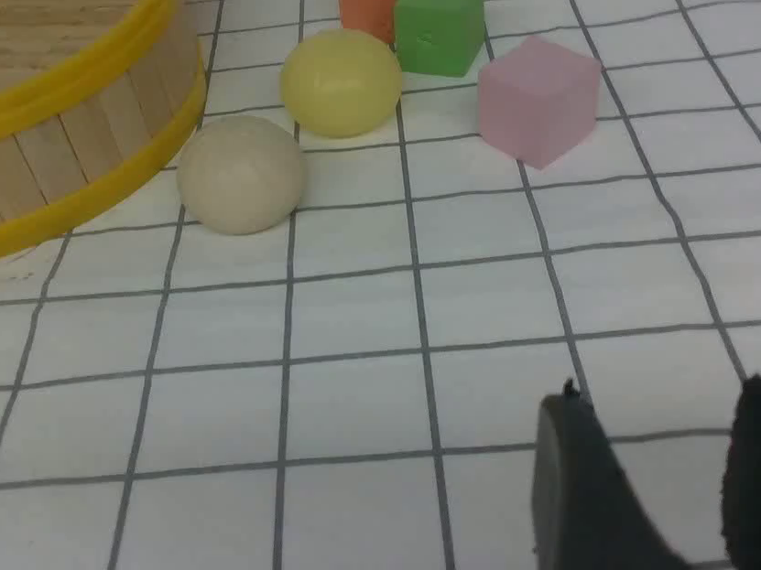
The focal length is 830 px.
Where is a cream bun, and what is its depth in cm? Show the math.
Pixel: (242, 176)
Endpoints: (178, 184), (305, 165)
Span in pixels = sqrt((305 - 178)^2 + (184 - 165)^2) = 128 px
True span ≈ 5.2 cm
Distance from the camera = focal length * true span / span in pixels = 830 * 5.2 / 128 = 33.7 cm
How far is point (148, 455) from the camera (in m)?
0.264
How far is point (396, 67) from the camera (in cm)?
37.5
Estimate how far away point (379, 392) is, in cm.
26.7
